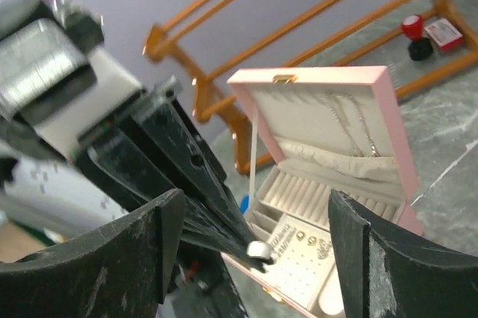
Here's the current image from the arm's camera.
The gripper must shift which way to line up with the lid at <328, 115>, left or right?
Right!
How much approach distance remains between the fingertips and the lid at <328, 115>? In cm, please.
Around 21.2 centimeters to go.
